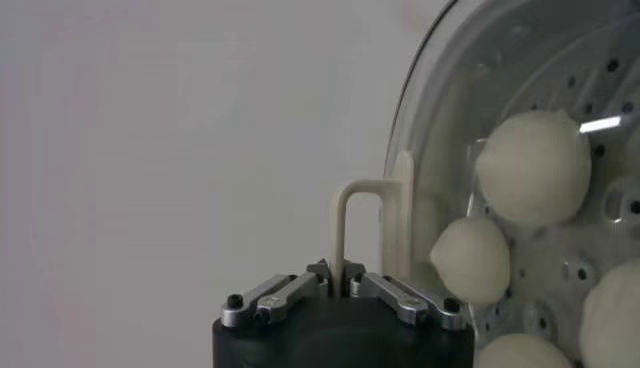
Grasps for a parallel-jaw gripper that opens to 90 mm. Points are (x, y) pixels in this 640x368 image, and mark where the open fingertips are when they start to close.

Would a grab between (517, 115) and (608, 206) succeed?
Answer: Yes

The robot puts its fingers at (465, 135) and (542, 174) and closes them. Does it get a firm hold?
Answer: No

